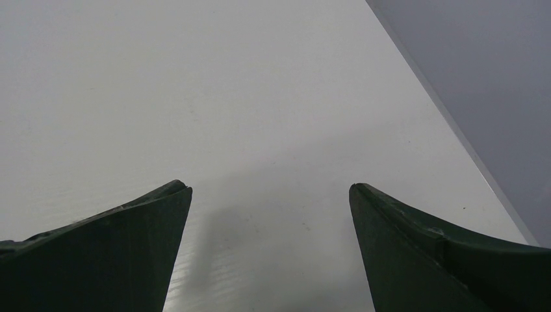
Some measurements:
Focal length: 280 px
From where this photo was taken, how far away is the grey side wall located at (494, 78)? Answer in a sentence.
Measured from the camera, the grey side wall located at (494, 78) is 9.3 in away.
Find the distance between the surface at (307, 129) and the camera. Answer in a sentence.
Along the camera's viewing axis, the surface at (307, 129) is 9.2 in out.
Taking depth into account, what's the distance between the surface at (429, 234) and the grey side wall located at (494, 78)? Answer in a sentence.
The surface at (429, 234) and the grey side wall located at (494, 78) sit about 9.1 in from each other.
